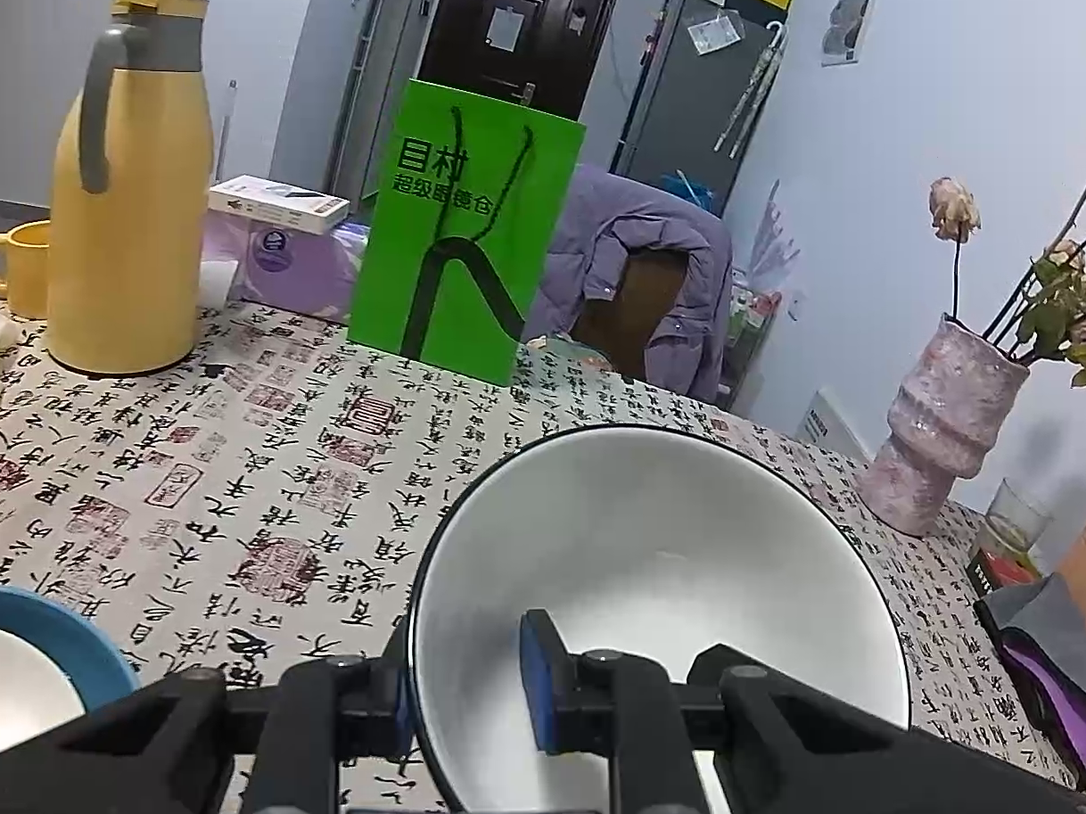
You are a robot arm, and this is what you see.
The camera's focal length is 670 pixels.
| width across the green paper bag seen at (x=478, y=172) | 171 mm. |
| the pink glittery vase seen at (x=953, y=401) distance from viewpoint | 593 mm. |
